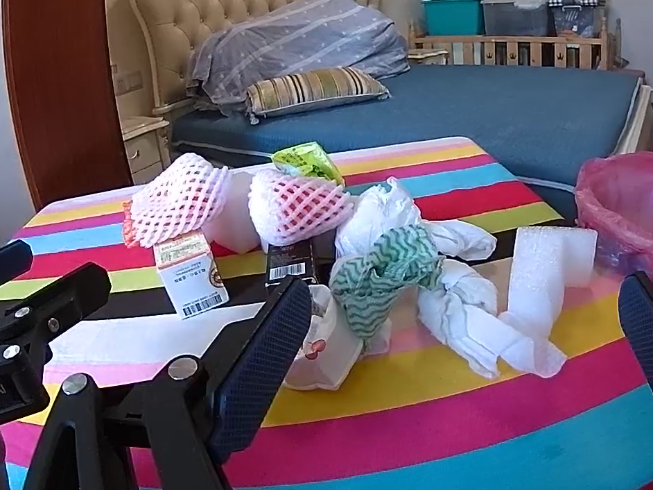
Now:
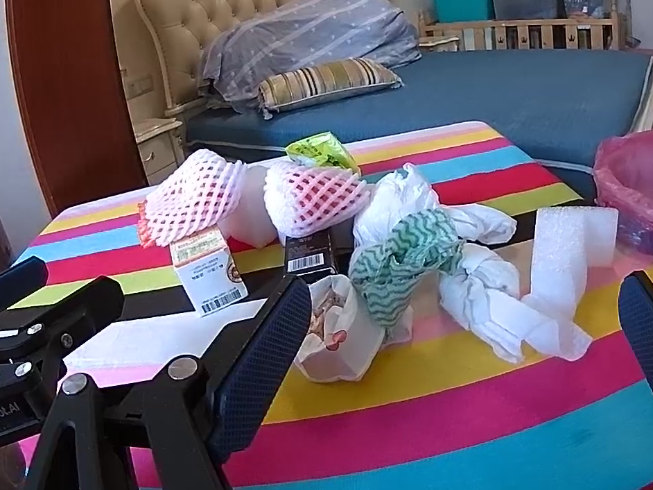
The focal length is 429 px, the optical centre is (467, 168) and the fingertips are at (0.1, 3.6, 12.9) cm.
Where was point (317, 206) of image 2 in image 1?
[300, 216]
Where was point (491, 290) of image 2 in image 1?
[468, 306]
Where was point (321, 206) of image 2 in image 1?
[304, 216]
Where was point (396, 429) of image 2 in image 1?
[372, 438]
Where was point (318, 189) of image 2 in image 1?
[302, 199]
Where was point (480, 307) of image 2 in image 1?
[457, 323]
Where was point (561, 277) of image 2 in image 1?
[538, 295]
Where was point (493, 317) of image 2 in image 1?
[470, 332]
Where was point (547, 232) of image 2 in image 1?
[526, 250]
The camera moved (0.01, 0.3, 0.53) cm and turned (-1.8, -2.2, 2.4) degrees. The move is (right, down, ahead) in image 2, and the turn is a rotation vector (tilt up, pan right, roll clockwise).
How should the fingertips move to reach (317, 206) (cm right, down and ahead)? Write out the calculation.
In image 1: (300, 216)
Lens distortion: small
Without the rotation = (300, 216) rotated by (1.8, 2.2, -2.4) degrees = (321, 208)
Parallax in x = 321 - 317 = 4 px, too small to triangulate
Estimated depth ≈ 31.0 cm
Right of the camera ≈ -11.4 cm
Down from the camera ≈ 2.9 cm
From the fingertips = (right, down, depth) - fingertips = (-11.4, 2.9, 31.0) - (0.1, 3.6, 12.9) = (-11.5, -0.7, 18.1) cm
Would the fingertips close on that exact spot? no
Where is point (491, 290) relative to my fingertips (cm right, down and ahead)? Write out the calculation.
In image 1: (468, 306)
Lens distortion: small
Without the rotation = (468, 306) rotated by (1.8, 2.2, -2.4) degrees = (490, 291)
Parallax in x = 490 - 491 = -1 px, too small to triangulate
Estimated depth ≈ 25.1 cm
Right of the camera ≈ 1.4 cm
Down from the camera ≈ 7.4 cm
From the fingertips = (right, down, depth) - fingertips = (1.4, 7.4, 25.1) - (0.1, 3.6, 12.9) = (1.3, 3.8, 12.2) cm
Would the fingertips close on that exact spot? no
